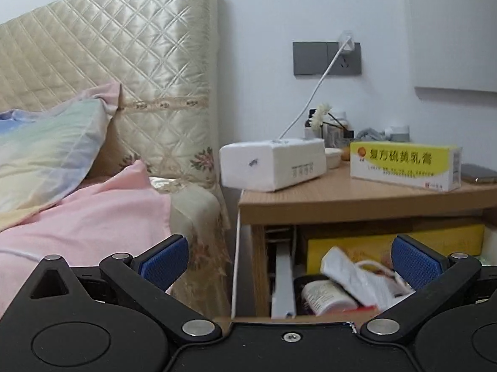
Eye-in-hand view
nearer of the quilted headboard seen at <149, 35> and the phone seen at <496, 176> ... The phone.
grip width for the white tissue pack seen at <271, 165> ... 0.058 m.
